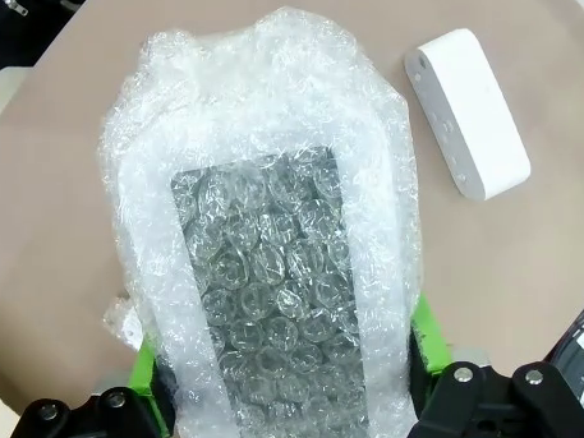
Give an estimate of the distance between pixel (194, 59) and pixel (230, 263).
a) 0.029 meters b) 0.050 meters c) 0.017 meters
b) 0.050 meters
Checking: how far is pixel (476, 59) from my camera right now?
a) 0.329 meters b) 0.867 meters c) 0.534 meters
a) 0.329 meters
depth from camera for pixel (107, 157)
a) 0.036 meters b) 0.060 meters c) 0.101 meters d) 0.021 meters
c) 0.101 meters
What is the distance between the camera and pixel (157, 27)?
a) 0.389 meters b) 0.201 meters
a) 0.389 meters
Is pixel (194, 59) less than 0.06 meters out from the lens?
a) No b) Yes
a) No
